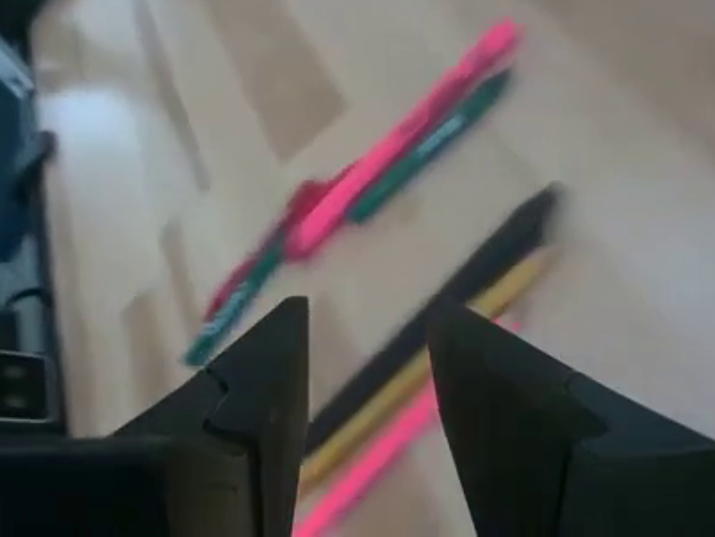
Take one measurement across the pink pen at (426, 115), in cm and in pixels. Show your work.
Actual size ≈ 13.9 cm
Opposite edges: (287, 255), (516, 25)
Size in the image = √((516 - 287)² + (255 - 25)²) = 325 px
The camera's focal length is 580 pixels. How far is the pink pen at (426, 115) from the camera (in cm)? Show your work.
Distance = focal length · actual size / size in the image = 580 · 13.9 / 325 = 24.8 cm
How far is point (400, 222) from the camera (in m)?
0.244
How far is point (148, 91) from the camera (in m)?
0.404
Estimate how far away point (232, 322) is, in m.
0.280
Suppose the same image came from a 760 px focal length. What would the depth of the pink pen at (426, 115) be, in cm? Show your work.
Distance = focal length · actual size / size in the image = 760 · 13.9 / 325 = 32.5 cm
